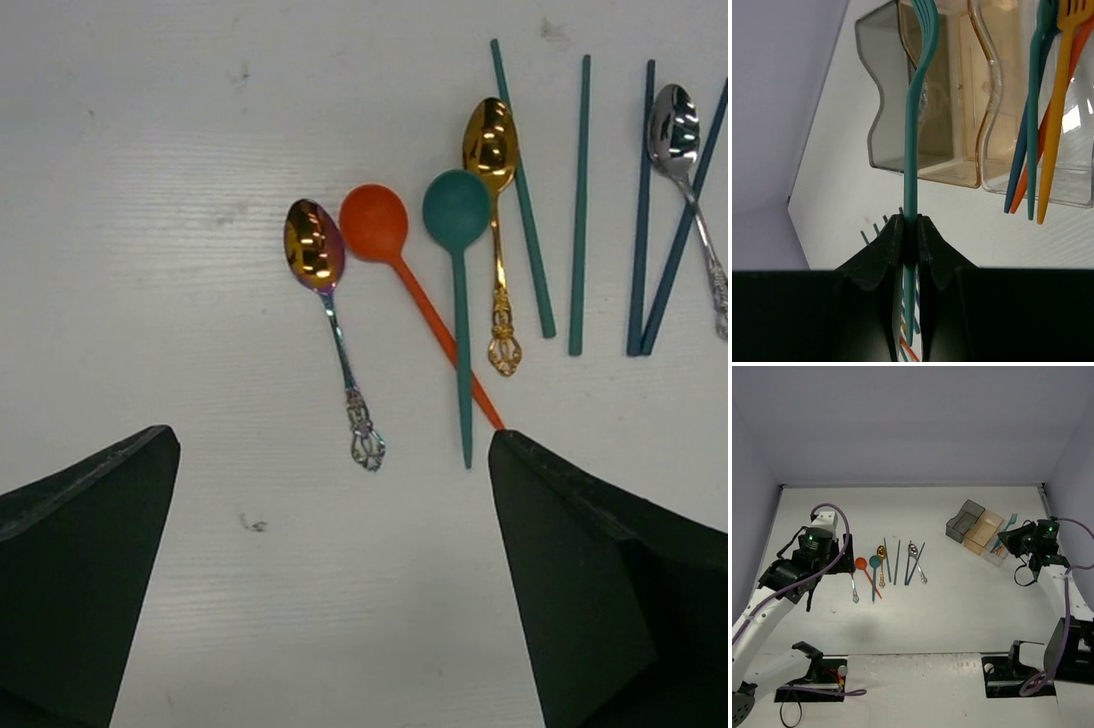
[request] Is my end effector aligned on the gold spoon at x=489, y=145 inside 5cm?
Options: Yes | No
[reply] No
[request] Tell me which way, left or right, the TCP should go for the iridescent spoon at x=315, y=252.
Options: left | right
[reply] left
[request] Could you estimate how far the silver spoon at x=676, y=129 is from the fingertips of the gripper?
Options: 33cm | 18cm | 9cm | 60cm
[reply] 33cm
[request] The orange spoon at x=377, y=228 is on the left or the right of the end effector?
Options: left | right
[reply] right
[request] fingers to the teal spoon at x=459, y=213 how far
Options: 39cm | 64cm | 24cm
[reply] 24cm
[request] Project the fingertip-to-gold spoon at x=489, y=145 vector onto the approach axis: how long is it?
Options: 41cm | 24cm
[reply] 24cm
